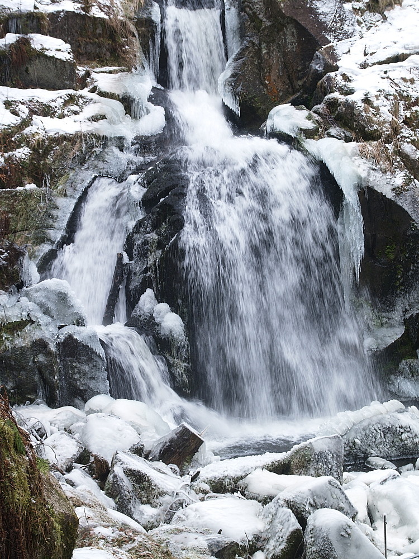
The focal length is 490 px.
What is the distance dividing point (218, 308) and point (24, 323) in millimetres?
2648

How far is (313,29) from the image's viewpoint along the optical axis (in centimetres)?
967

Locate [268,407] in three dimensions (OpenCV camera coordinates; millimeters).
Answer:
(781, 1699, 6508)

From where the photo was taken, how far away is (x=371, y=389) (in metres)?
6.98

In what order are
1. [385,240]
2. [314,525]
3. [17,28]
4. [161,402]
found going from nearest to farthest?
1. [314,525]
2. [161,402]
3. [385,240]
4. [17,28]

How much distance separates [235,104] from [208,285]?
498 cm

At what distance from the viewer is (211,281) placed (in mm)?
6895

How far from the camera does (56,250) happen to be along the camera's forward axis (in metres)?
7.15

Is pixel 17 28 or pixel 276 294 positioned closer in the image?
pixel 276 294

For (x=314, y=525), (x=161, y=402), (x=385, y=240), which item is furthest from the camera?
(x=385, y=240)

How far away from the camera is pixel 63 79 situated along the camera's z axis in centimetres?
873

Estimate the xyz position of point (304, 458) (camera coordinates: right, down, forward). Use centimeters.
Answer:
(69, 130, 359)

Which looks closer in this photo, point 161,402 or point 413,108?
point 161,402

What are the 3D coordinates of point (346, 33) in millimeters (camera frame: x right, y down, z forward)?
(2662, -4777, 9531)

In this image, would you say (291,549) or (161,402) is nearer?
(291,549)

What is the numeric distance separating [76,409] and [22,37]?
22.5 feet

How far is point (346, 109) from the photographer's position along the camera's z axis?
809 cm

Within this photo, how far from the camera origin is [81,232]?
7.54m

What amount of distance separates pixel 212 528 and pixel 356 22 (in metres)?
9.95

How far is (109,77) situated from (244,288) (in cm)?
543

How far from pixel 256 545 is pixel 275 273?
495 centimetres

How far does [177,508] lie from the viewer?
2.90 meters

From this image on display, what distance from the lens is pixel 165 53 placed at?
1095 centimetres
